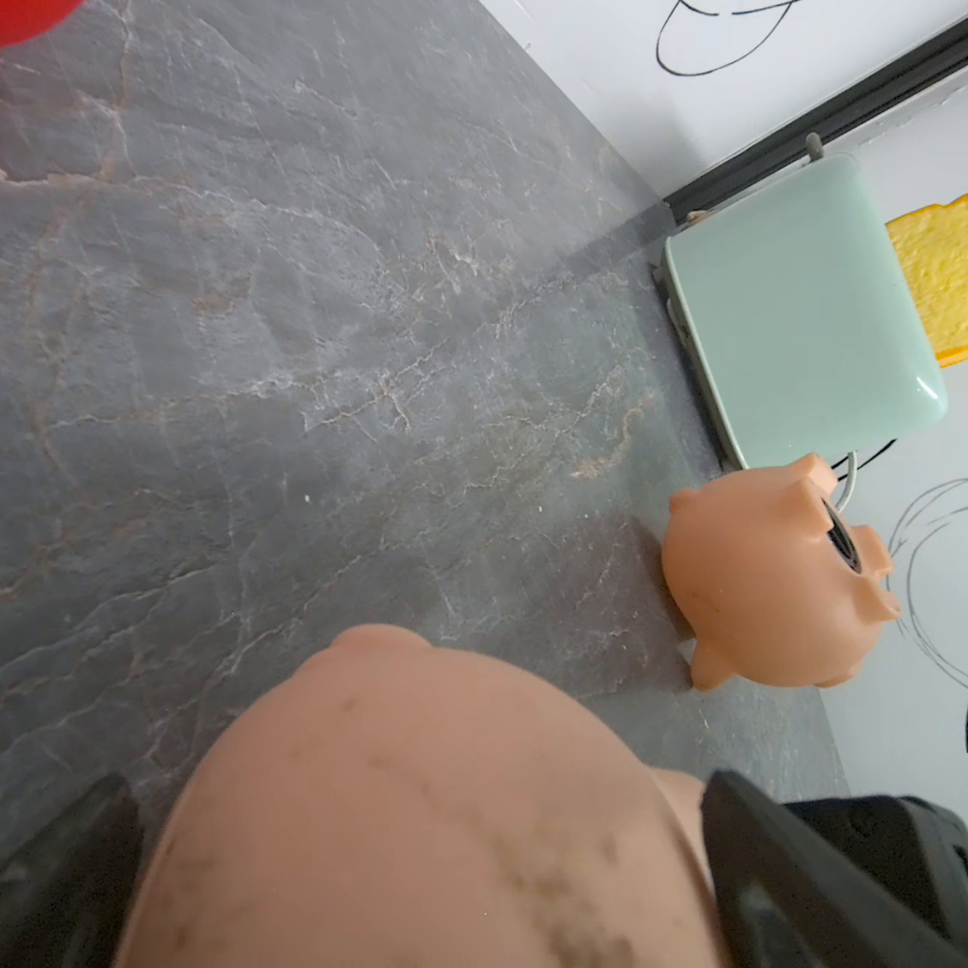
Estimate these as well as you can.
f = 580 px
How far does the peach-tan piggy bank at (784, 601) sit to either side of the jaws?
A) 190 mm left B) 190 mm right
B) 190 mm right
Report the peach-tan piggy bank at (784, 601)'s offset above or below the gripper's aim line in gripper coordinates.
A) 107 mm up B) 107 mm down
B) 107 mm down
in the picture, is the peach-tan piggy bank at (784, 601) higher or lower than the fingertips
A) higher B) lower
A) higher
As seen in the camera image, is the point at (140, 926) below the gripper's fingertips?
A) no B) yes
B) yes
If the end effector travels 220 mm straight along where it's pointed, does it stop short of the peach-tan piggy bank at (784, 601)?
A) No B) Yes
A) No
